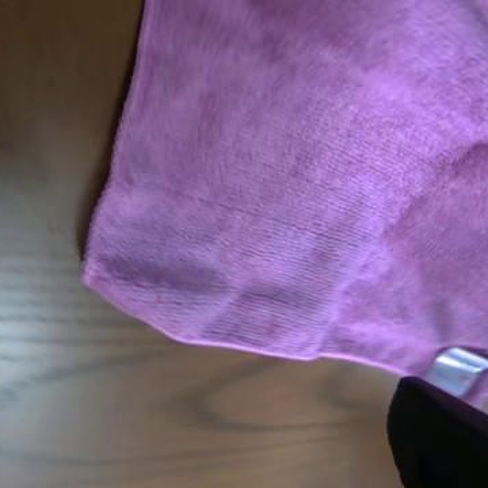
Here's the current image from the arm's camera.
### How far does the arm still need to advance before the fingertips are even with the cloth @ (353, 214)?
about 11.5 cm

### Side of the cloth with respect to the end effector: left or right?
right

